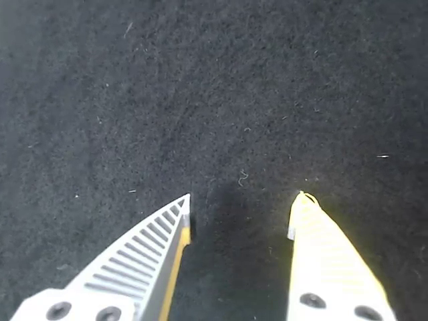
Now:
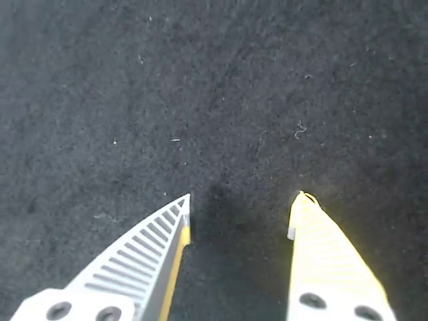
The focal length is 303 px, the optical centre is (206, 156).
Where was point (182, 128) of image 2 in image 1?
[138, 180]
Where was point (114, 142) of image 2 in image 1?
[75, 196]
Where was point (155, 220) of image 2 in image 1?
on the gripper
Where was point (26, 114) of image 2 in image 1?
out of view
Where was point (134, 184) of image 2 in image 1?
[94, 234]
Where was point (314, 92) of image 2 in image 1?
[254, 142]
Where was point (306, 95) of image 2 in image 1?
[247, 146]
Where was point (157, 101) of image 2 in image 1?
[114, 156]
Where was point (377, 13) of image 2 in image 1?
[302, 73]
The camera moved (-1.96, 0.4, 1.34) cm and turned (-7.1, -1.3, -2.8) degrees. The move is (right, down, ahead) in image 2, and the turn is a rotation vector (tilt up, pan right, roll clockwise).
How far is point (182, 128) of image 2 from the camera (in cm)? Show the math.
Match in image 1: (138, 180)
Lens distortion: small
With the camera's turn undone = (138, 180) rotated by (7.1, 1.3, 2.8) degrees = (145, 139)
Shift in x = 145 - 182 = -37 px
Pixels from centre = 145 - 206 = -61 px
Depth = (focal length · move right - pixels from centre · move ahead) / shift = (303 · (-1.96) - (-61) · 1.34) / (-37) = (-593.88 - (-81.74)) / (-37) = -512.14 / (-37) = 13.8 cm
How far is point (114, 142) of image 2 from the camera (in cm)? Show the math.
Match in image 1: (75, 196)
Lens distortion: small
With the camera's turn undone = (75, 196) rotated by (7.1, 1.3, 2.8) degrees = (83, 152)
Shift in x = 83 - 114 = -31 px
Pixels from centre = 83 - 206 = -123 px
Depth = (focal length · move right - pixels from centre · move ahead) / shift = (303 · (-1.96) - (-123) · 1.34) / (-31) = (-593.88 - (-164.82)) / (-31) = -429.06 / (-31) = 13.8 cm
